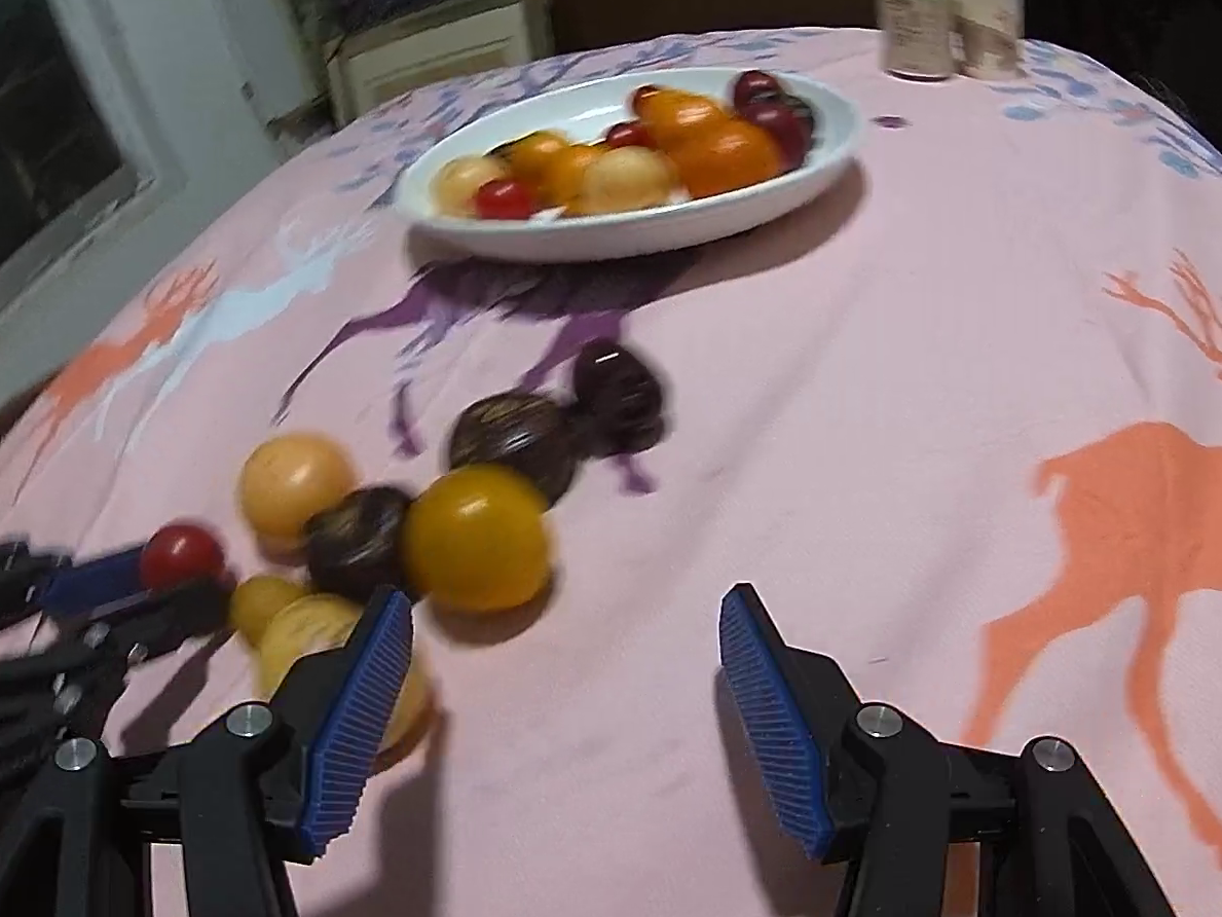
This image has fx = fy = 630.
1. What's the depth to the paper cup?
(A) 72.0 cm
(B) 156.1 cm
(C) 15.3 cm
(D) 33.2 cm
(D) 33.2 cm
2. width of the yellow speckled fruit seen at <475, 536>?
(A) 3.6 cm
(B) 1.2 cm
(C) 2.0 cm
(A) 3.6 cm
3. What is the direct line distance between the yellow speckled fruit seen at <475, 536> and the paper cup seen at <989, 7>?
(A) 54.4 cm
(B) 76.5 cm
(A) 54.4 cm
